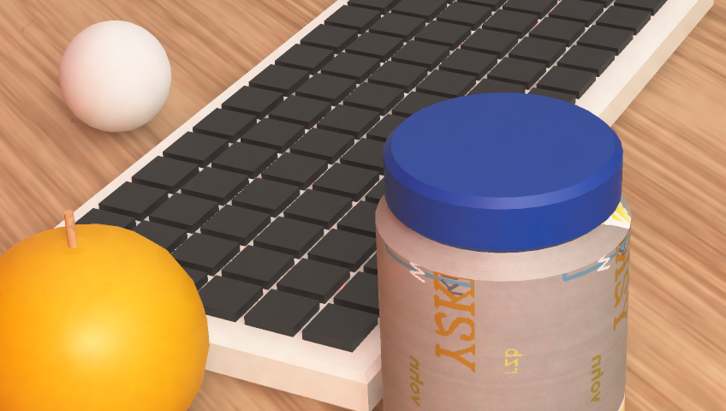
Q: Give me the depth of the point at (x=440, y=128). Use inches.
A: ~18.6 inches
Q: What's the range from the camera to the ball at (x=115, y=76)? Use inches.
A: ~26.1 inches
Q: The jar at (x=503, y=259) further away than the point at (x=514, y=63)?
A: nope
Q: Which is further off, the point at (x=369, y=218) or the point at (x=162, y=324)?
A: the point at (x=369, y=218)
